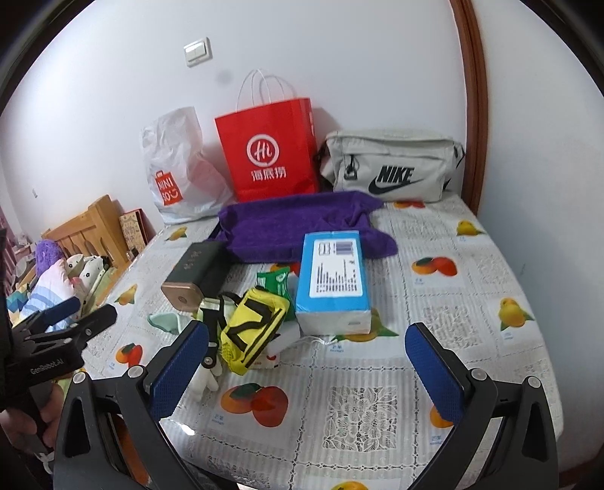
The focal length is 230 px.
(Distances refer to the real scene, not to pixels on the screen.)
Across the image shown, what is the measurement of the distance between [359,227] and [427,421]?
360mm

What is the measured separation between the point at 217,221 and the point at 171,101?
471 mm

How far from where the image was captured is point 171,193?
546 millimetres

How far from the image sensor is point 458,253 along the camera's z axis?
1.230ft

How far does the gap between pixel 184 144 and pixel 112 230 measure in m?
0.70

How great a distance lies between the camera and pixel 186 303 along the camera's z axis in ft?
1.12

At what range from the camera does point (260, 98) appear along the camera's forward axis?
55.3 cm

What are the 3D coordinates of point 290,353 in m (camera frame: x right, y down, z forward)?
(-0.021, 0.125, 0.280)

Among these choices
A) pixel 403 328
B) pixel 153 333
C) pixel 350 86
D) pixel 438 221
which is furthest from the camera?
pixel 350 86

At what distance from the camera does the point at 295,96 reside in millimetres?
545

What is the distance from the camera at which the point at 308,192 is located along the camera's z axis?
594 mm

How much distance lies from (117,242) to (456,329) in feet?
4.13

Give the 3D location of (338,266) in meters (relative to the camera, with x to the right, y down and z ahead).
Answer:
(0.042, 0.014, 0.311)

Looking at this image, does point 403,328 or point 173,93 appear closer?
point 403,328

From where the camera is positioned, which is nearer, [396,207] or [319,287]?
[319,287]

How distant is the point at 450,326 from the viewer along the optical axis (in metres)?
0.27

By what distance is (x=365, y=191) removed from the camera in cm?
54.5
